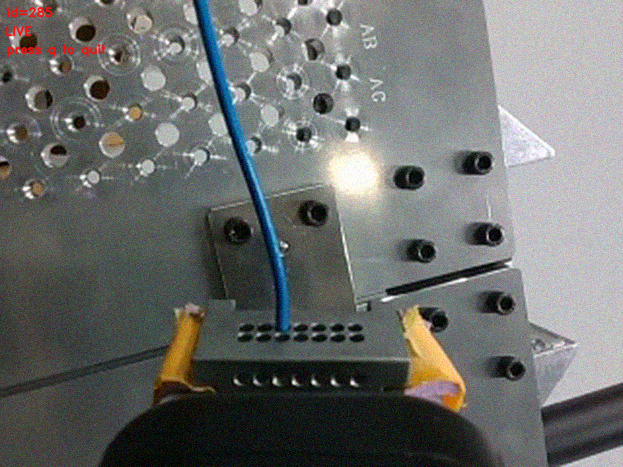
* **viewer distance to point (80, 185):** 0.21m.
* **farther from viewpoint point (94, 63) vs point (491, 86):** Point (491, 86).
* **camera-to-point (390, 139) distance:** 0.23m.
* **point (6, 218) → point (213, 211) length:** 0.07m.
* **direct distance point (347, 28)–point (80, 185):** 0.12m.
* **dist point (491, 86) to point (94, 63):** 0.15m.
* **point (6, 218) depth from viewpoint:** 0.20m.
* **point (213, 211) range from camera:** 0.22m.
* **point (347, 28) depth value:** 0.23m.
